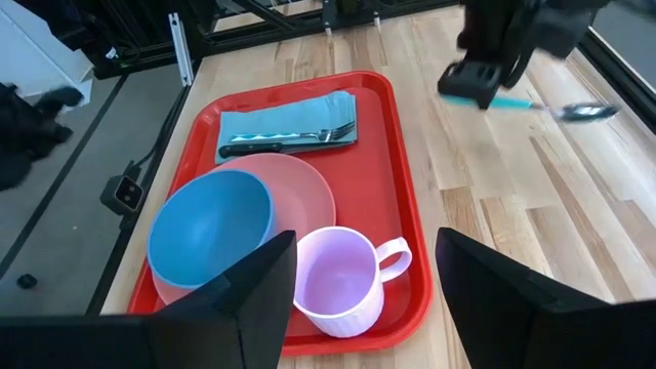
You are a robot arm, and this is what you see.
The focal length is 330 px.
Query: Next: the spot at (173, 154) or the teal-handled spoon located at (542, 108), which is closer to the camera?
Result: teal-handled spoon located at (542, 108)
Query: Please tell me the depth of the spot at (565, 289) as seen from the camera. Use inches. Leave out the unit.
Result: 2.5
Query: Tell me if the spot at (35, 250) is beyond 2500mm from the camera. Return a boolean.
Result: false
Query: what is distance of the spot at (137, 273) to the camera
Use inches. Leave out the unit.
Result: 17.3
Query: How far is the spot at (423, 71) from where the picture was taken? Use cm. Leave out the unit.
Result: 58.3
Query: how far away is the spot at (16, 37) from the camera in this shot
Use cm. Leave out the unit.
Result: 241.0
